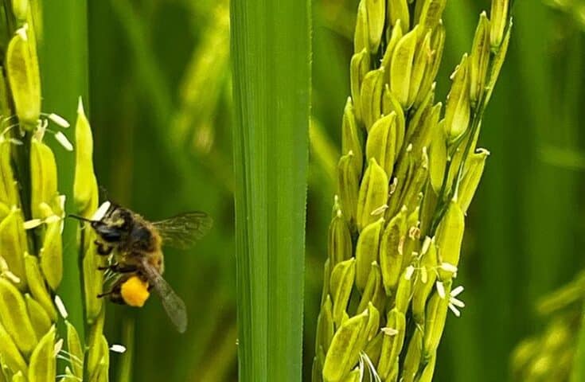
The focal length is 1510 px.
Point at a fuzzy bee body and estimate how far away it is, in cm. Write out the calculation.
Pixel: (144, 254)
Endpoints: (107, 201), (182, 330)
Span in the image = √((182 - 107)² + (330 - 201)²) = 149 px
Physical span ≈ 1.7 cm
Distance from the camera = focal length · physical span / span in the image = 1510 · 1.7 / 149 = 17.2 cm
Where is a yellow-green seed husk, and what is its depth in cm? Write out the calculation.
Pixel: (84, 167)
Endpoints: (80, 99), (87, 217)
Span in the image = √((87 - 80)² + (217 - 99)²) = 118 px
Physical span ≈ 1.0 cm
Distance from the camera = focal length · physical span / span in the image = 1510 · 1.0 / 118 = 12.8 cm
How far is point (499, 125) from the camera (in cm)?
22.4
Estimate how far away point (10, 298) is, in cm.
13.0
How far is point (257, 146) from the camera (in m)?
0.134
